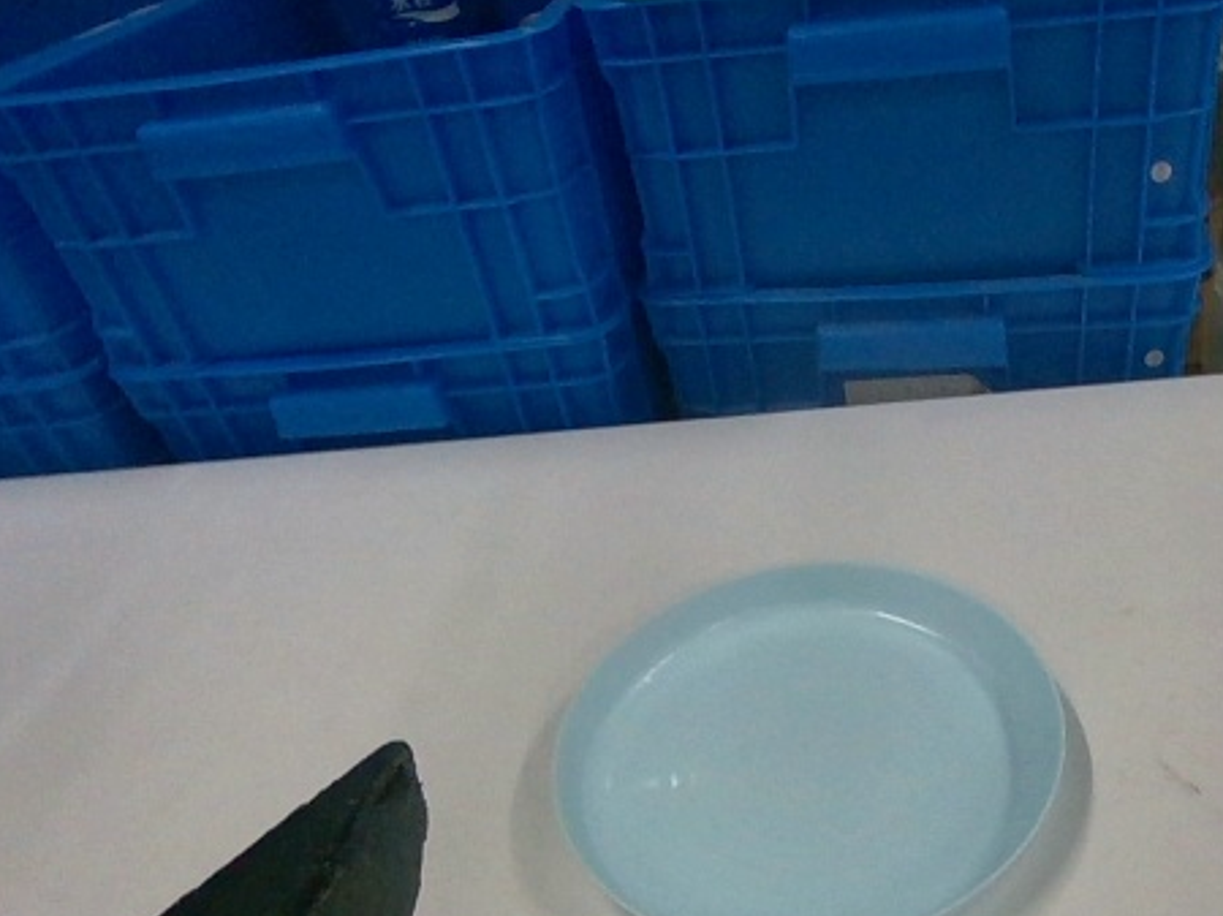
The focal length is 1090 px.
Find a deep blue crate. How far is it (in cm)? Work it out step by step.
Position in the image: (982, 115)
Opposite edges: (628, 142), (1216, 96)
Size in pixels = √((1216 - 628)² + (142 - 96)²) = 590 px
Actual size ≈ 29.4 cm
Depth = focal length · actual size / size in pixels = 1090 · 29.4 / 590 = 54.3 cm
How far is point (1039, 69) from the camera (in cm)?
52.2
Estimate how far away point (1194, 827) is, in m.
0.361
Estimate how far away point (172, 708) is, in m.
0.478
